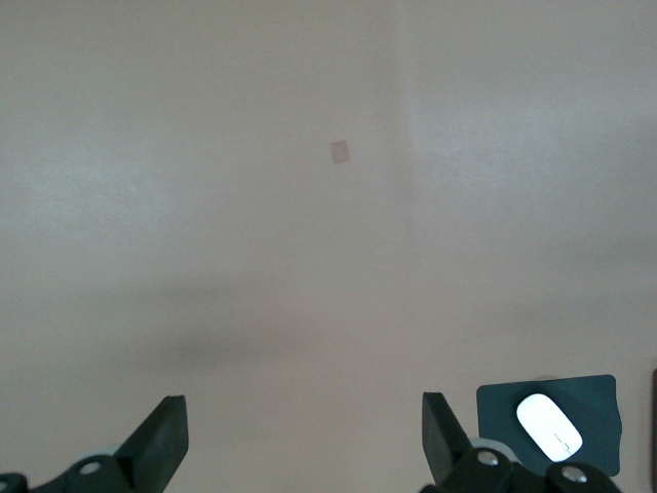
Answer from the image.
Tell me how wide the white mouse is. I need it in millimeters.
approximately 59 millimetres

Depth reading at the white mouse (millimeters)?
approximately 570 millimetres

